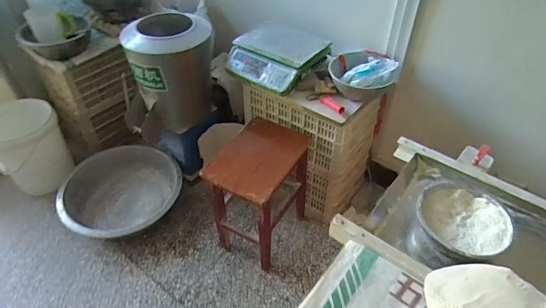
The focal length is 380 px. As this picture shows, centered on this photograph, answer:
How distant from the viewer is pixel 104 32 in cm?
179.9

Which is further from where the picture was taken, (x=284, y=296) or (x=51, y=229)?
(x=51, y=229)

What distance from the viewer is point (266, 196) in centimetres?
124.1

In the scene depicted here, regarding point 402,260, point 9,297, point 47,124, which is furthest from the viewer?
point 47,124

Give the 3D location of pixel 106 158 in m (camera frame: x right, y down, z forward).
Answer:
(-0.817, 0.024, 1.841)

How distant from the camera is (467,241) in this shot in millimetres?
993

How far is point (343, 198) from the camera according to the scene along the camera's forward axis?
174.5cm

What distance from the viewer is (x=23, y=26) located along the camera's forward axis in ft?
5.199

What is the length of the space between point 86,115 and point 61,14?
1.593ft

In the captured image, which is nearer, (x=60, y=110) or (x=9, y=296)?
(x=9, y=296)

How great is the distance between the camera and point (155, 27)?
148.7cm

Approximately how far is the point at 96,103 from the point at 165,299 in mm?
1004

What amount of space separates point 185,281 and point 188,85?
0.826 meters

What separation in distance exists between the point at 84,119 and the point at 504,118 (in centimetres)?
192.2

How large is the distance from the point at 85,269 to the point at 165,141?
2.102 feet

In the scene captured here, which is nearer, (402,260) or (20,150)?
(402,260)

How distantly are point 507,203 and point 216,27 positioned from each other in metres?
1.543

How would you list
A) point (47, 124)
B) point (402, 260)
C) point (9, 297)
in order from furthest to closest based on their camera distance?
point (47, 124)
point (9, 297)
point (402, 260)

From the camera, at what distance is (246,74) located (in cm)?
146.1

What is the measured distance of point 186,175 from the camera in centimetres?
181.3

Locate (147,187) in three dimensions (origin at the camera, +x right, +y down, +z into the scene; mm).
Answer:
(-639, 168, 1921)

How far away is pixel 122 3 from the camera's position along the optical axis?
1.773m

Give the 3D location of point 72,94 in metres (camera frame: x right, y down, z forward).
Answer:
(-0.919, -0.271, 1.722)
